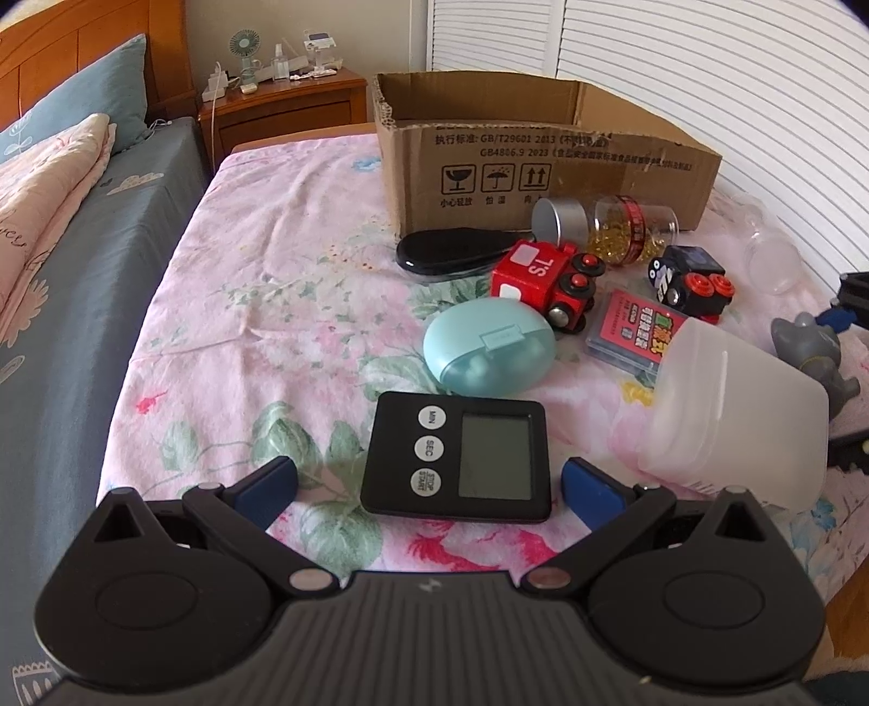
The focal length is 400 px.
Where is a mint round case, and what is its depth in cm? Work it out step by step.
Pixel: (489, 347)
Opposite edges: (423, 347), (555, 347)
Size in pixels = 555 − 423 = 132 px
True size ≈ 5.8 cm
Depth = focal length × true size ÷ size in pixels = 400 × 5.8 ÷ 132 = 17.6 cm
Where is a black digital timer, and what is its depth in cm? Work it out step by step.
Pixel: (456, 456)
Opposite edges: (367, 452), (548, 464)
Size in pixels = √((548 − 367)² + (464 − 452)²) = 181 px
True size ≈ 6.8 cm
Depth = focal length × true size ÷ size in pixels = 400 × 6.8 ÷ 181 = 15.0 cm
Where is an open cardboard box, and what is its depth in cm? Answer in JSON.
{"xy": [543, 163], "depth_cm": 21.5}
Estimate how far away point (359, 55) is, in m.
1.139
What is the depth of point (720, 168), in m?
0.434
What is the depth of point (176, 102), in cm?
82.8
